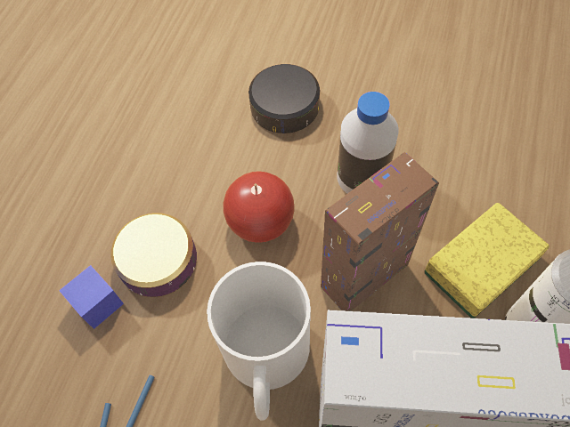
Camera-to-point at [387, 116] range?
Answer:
approximately 0.571 metres
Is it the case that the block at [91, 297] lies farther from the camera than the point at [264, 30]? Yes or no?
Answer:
no
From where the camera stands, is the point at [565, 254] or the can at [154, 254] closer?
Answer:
the point at [565, 254]
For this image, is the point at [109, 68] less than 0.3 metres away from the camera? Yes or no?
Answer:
no
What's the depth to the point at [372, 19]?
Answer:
approximately 0.790 metres
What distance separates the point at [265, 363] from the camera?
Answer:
approximately 0.473 metres
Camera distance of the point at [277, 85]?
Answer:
approximately 0.694 metres
